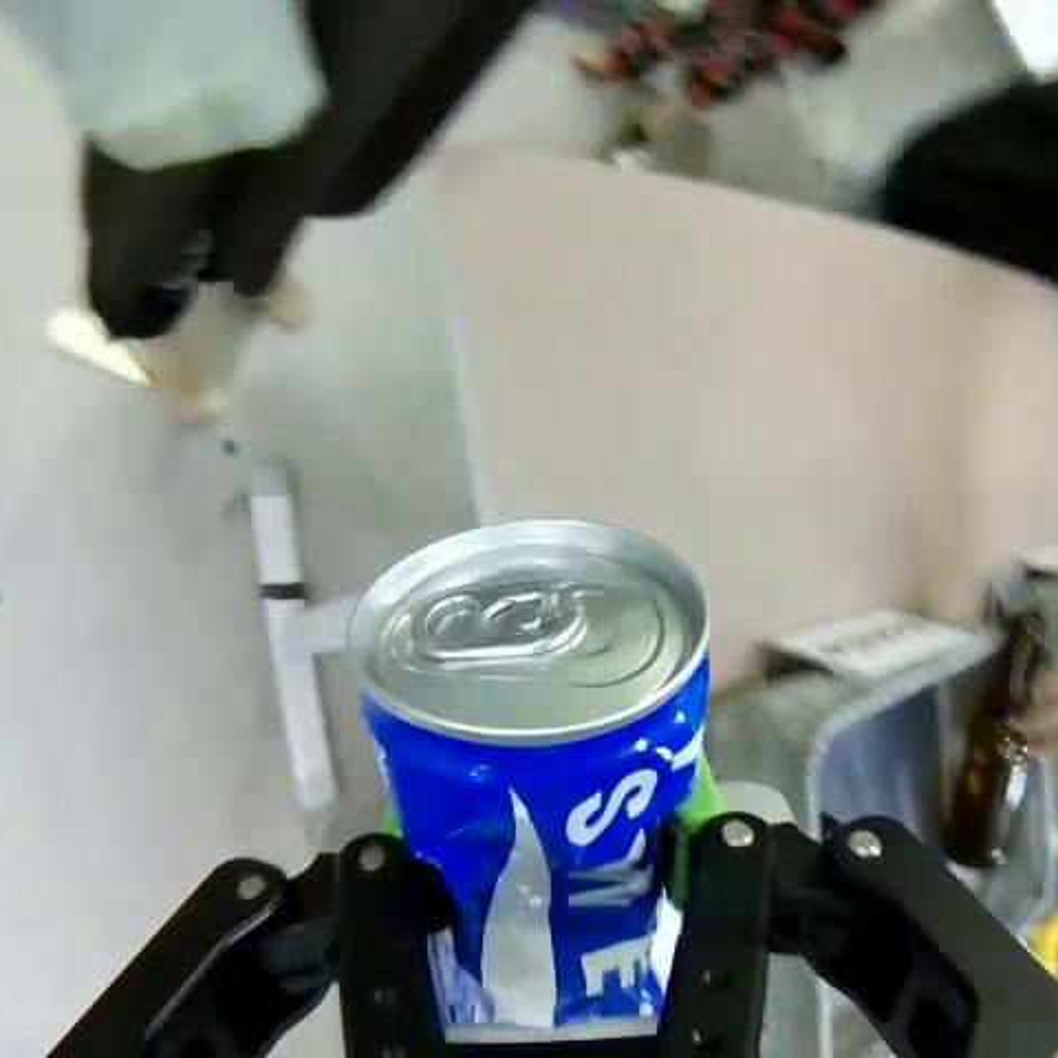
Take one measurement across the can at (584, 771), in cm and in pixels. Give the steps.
Actual size ≈ 4.4 cm
Edge pixels: (387, 779), (697, 767)
Size in the image = sqrt((697 - 387)^2 + (779 - 767)^2) = 310 px
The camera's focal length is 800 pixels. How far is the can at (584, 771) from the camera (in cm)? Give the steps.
Depth = focal length * actual size / size in the image = 800 * 4.4 / 310 = 11.4 cm
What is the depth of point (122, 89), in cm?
29.4
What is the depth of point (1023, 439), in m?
0.650
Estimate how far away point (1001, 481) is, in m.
0.612
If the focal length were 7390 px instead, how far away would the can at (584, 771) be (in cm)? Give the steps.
Depth = focal length * actual size / size in the image = 7390 * 4.4 / 310 = 104.9 cm
